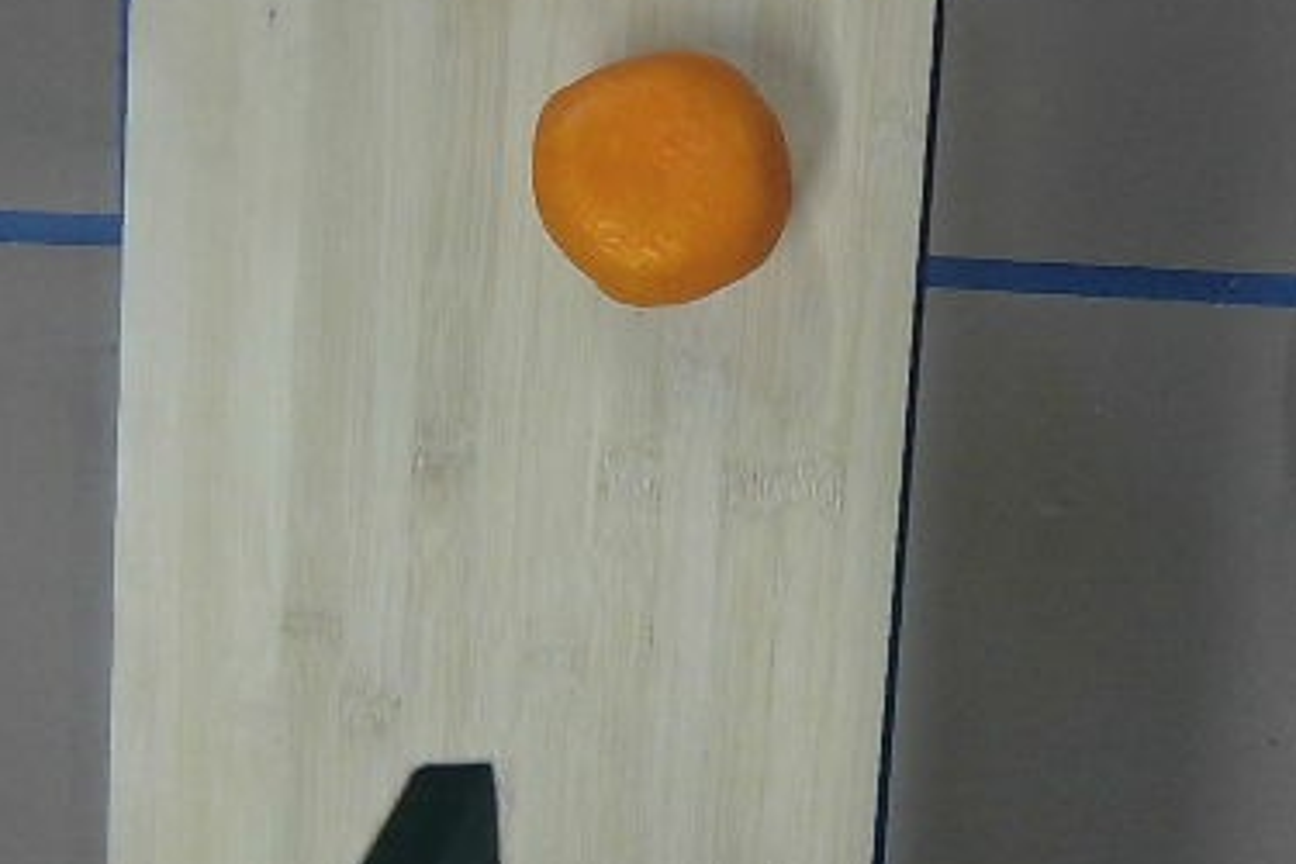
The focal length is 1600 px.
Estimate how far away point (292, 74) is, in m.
0.487
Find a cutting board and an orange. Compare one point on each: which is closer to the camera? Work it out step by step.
Cutting board: pixel (461, 506), depth ≈ 49.6 cm
Orange: pixel (661, 150), depth ≈ 44.0 cm
Depths: 44.0 < 49.6
Answer: orange
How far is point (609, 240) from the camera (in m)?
0.444
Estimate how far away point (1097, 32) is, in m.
0.492
